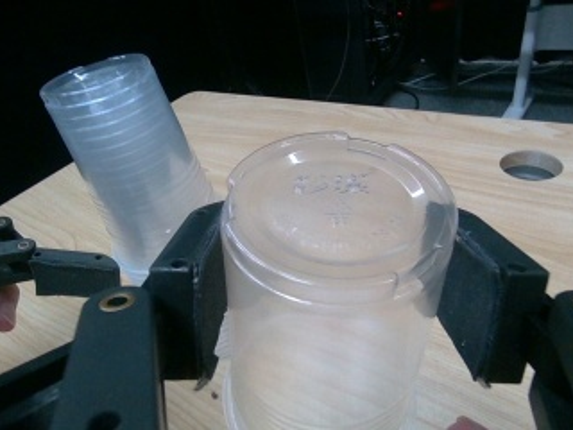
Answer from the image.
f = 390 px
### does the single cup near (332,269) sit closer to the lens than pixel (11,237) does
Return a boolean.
True

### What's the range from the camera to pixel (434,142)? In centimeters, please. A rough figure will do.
41 cm

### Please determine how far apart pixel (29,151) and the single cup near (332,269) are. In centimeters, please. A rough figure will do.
123 cm

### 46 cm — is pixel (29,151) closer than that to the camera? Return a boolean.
False

